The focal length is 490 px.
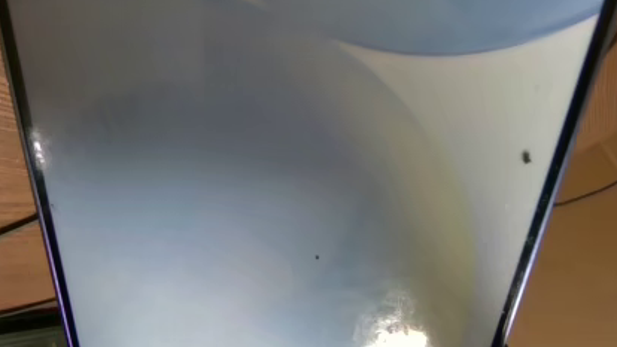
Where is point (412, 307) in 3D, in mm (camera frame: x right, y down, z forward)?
(17, 22, 80)

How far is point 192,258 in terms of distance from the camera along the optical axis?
0.07m

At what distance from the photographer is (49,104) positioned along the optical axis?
0.214ft

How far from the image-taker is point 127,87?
0.213ft

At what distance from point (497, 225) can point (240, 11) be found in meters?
0.05

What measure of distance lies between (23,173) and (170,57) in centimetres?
23.1

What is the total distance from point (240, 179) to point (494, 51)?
38 mm

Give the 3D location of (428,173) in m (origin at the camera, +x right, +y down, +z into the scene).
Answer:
(0.017, 0.000, 0.071)

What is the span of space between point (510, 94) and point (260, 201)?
3.8cm

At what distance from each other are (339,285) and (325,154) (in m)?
0.02

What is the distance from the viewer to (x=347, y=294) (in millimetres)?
78

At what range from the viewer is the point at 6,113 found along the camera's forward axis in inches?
8.27

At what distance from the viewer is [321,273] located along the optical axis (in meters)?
0.08

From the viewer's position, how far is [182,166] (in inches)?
2.73

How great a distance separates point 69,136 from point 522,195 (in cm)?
6.6

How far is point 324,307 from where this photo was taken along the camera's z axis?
0.258ft

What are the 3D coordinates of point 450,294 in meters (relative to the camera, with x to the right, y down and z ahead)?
(0.023, 0.020, 0.079)

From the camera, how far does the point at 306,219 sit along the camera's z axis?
0.07 meters
